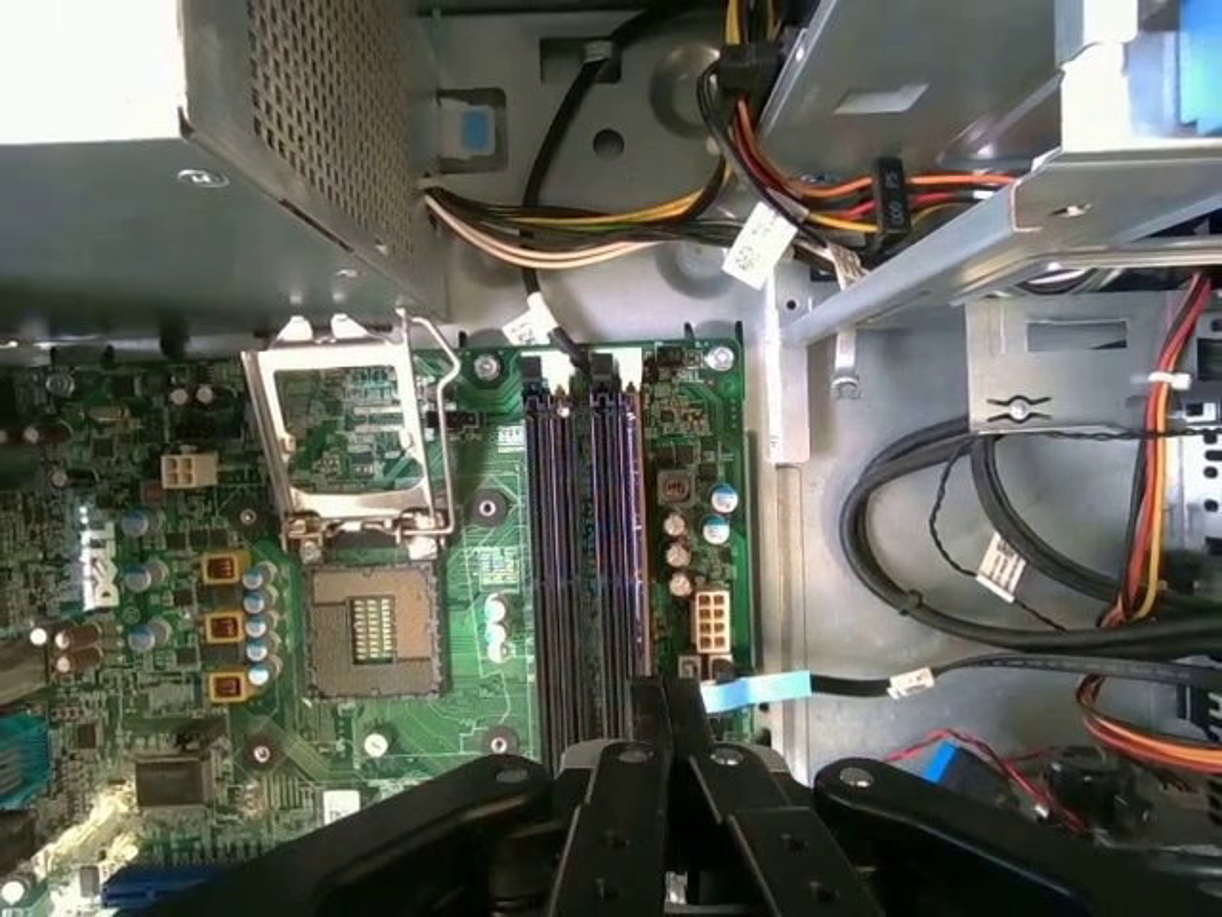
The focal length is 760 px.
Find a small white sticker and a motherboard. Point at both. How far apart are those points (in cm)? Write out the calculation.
Small white sticker: at (766, 234), depth ≈ 20.5 cm
Motherboard: at (226, 679), depth ≈ 22.9 cm
Offset in the image plane ≈ 20.5 cm
Depth offset = 22.9 − 20.5 = 2.4 cm
Distance = √(offset in the image plane² + depth offset²) = √(20.5² + 2.4²) = 20.6 cm
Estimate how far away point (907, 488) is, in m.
0.250
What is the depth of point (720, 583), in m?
0.233
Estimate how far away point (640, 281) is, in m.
0.242
